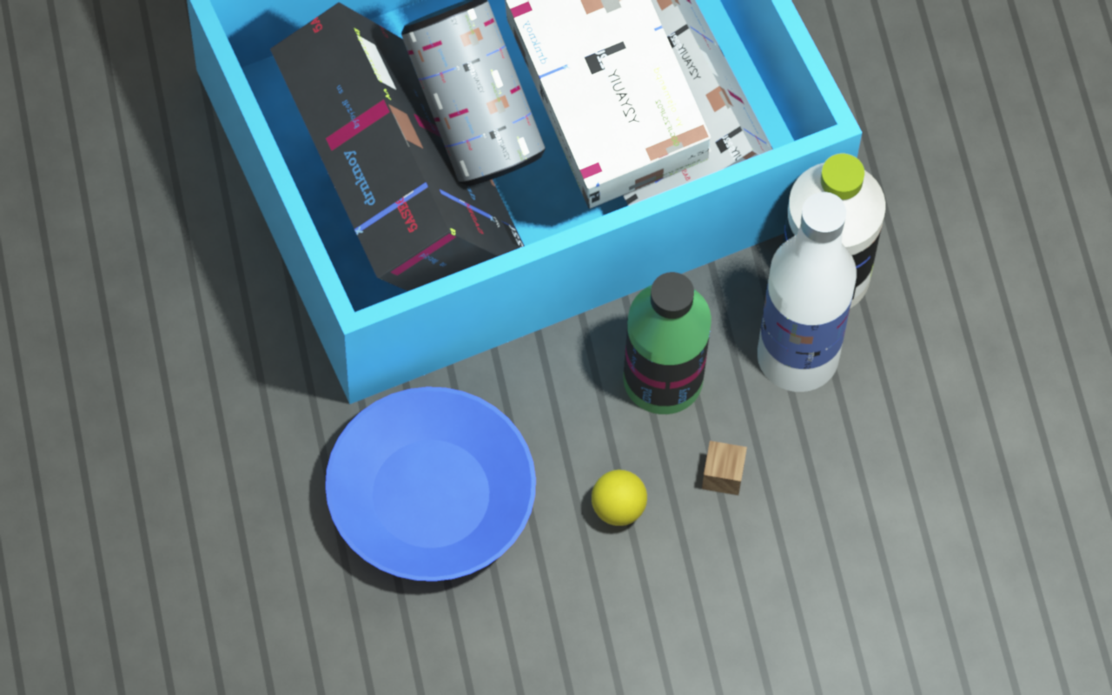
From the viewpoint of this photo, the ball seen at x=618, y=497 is 2.69 m away.
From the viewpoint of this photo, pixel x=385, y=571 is 2.68 m away.
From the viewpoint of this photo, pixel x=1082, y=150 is 2.85 m away.
